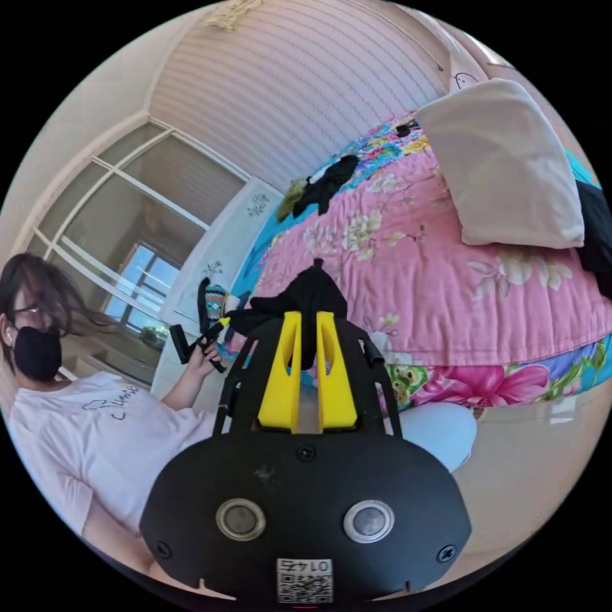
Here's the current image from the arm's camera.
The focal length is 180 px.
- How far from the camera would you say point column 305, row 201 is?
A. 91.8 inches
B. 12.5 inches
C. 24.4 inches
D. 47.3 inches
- D
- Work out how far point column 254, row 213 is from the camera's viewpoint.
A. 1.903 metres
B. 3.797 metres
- A
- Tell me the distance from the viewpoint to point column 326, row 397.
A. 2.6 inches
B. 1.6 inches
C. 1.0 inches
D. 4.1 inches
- A
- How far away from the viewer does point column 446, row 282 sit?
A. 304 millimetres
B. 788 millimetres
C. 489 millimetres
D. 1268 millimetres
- A
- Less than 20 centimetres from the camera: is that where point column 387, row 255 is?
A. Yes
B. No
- B
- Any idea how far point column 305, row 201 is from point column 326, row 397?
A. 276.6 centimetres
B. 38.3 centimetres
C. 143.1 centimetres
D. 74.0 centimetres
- C
